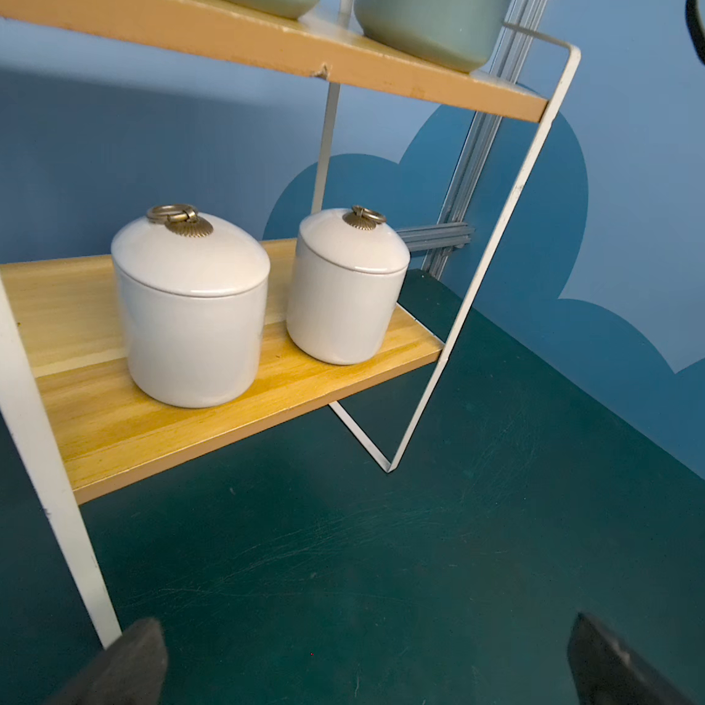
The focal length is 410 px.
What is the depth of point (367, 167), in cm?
65.4
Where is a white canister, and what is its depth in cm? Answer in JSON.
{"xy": [190, 264], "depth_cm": 18.8}
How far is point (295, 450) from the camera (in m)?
0.435
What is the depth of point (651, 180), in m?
0.598
